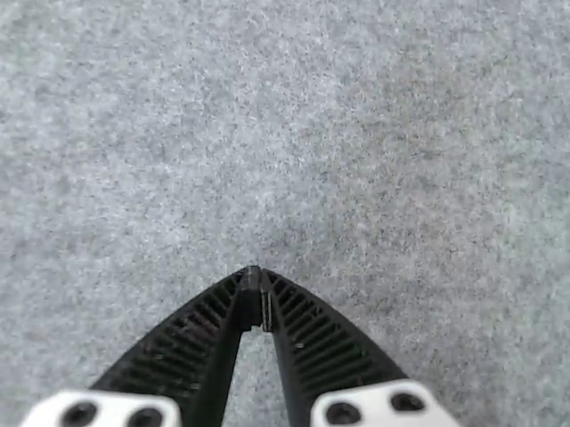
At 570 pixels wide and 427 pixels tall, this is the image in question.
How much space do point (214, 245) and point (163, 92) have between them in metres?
0.064

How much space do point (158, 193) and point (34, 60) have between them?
70 mm

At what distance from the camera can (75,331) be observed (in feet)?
0.467

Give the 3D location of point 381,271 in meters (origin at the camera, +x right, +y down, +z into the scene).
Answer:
(0.041, 0.025, 0.159)

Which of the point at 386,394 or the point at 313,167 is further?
the point at 313,167

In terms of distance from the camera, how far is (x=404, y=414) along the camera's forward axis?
73mm

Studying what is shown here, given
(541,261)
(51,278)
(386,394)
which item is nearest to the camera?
(386,394)

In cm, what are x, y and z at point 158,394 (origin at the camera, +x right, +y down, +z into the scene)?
(-2.2, 3.5, 7.7)

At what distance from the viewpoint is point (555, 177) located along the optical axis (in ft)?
0.574

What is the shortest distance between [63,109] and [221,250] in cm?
8.0

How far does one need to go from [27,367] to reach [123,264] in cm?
4.6

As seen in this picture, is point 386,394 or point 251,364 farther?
point 251,364

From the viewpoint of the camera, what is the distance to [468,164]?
0.561 ft

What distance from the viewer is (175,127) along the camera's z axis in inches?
6.23

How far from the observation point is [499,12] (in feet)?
0.607

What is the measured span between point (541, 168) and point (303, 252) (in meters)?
0.110

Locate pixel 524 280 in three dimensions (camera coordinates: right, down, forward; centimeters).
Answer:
(10.1, 2.9, 16.6)

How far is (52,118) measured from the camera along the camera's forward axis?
15.3 cm

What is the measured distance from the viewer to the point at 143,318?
0.145 meters

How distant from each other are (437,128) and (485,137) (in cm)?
2.2

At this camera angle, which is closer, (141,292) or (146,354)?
(146,354)

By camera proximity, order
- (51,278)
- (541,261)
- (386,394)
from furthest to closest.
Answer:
(541,261) → (51,278) → (386,394)

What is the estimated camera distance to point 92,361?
0.464 ft
